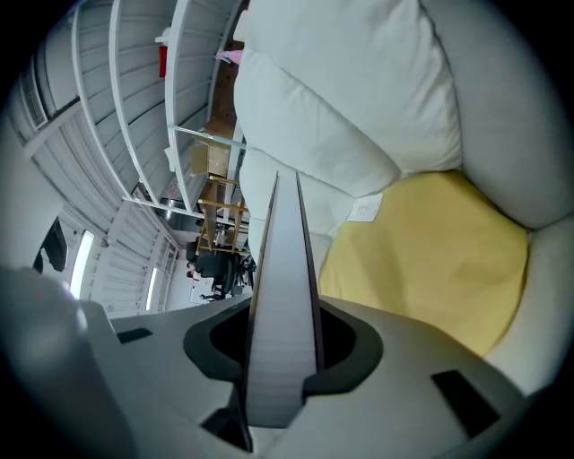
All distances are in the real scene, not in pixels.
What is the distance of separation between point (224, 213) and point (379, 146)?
1.35 m

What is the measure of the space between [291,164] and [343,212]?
0.15 metres

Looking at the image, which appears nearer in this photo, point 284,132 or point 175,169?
point 284,132

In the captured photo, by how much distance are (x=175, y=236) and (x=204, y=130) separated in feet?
13.25

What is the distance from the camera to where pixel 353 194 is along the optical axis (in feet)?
0.83

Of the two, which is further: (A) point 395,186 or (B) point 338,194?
(B) point 338,194

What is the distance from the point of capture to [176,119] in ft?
1.73

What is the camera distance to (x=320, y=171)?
254 mm

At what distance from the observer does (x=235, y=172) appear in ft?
2.80

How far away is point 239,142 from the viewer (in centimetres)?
59.9

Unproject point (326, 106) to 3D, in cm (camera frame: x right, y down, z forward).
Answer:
(6.0, -16.9, 15.0)

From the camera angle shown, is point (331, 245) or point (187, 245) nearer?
point (331, 245)

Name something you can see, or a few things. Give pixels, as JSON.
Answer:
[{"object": "thick grey-brown hardback book", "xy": [279, 342]}, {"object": "bare round yellow seat cushion", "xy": [430, 260]}]

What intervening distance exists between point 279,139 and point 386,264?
0.28 meters

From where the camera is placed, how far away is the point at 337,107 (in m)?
0.14

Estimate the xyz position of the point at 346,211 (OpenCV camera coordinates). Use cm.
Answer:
(13.6, -3.2, 27.6)

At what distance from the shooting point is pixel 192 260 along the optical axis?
171.7 cm

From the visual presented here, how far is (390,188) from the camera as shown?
0.609 feet
